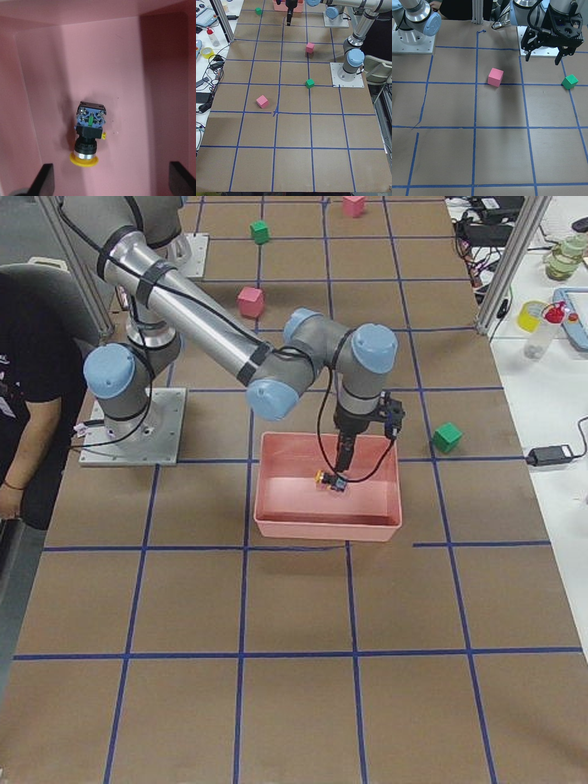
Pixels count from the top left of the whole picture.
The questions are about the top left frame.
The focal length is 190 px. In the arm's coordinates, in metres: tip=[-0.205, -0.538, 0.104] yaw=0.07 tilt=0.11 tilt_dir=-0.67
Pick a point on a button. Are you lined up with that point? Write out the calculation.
Button: at (89, 134)
Spot straight below the gripper: (101, 134)
Offset right in the picture ≈ -0.015 m
Offset up in the picture ≈ 0.001 m
Picture right, in the arm's axes = (cos(yaw), sin(yaw)) = (cos(0.07), sin(0.07)) = (0.998, 0.070)
Picture up, in the arm's axes = (-sin(yaw), cos(yaw)) = (-0.070, 0.998)
Move = offset right × picture right + offset up × picture up = -0.015 × (0.998, 0.070) + 0.001 × (-0.070, 0.998) = (-0.015, 0.000) m
Target = tip + move = (-0.205, -0.538) + (-0.015, 0.000) = (-0.220, -0.538) m
Distance to move = √((-0.015)² + 0.000²) = 0.015 m
Lined up (within 0.02 m)? 0.015 < 0.02, so yes
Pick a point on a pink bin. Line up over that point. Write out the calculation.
Pink bin: at (5, 102)
Spot straight below the gripper: (101, 134)
Offset right in the picture ≈ -0.099 m
Offset up in the picture ≈ 0.050 m
Picture right, in the arm's axes = (cos(yaw), sin(yaw)) = (cos(0.07), sin(0.07)) = (0.998, 0.070)
Picture up, in the arm's axes = (-sin(yaw), cos(yaw)) = (-0.070, 0.998)
Move = offset right × picture right + offset up × picture up = -0.099 × (0.998, 0.070) + 0.050 × (-0.070, 0.998) = (-0.102, 0.043) m
Target = tip + move = (-0.205, -0.538) + (-0.102, 0.043) = (-0.307, -0.495) m
Distance to move = √((-0.102)² + 0.043²) = 0.111 m
Already lined up (within 0.02 m)? 0.111 ≥ 0.02, so no
